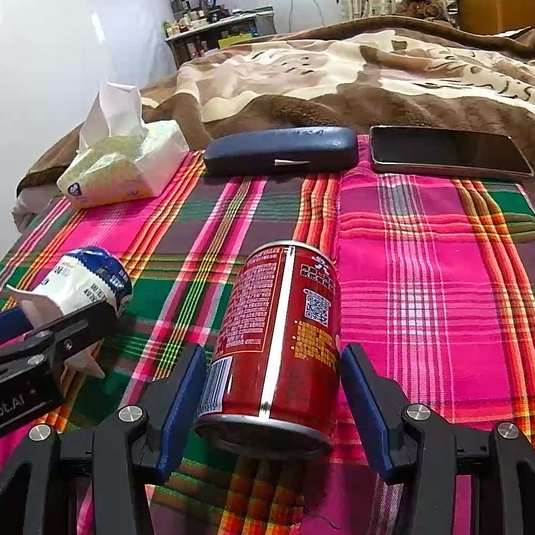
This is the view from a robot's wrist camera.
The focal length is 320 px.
the red can real width: 4.5 cm.
